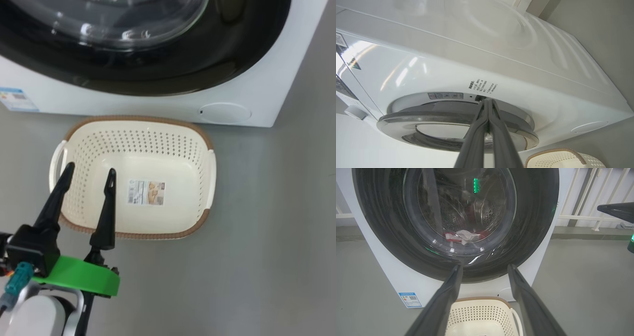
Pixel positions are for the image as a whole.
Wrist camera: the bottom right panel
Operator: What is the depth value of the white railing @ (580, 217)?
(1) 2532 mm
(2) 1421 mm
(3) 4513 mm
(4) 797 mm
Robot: (2) 1421 mm
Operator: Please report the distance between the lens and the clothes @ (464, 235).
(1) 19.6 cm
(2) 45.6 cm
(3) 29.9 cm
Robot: (2) 45.6 cm
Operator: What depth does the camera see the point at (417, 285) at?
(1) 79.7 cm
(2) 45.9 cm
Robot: (2) 45.9 cm
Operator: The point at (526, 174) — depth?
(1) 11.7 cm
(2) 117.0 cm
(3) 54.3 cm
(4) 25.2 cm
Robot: (4) 25.2 cm
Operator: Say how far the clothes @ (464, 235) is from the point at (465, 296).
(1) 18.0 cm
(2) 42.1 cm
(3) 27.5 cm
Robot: (3) 27.5 cm
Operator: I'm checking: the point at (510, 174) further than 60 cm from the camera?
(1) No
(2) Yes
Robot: (1) No
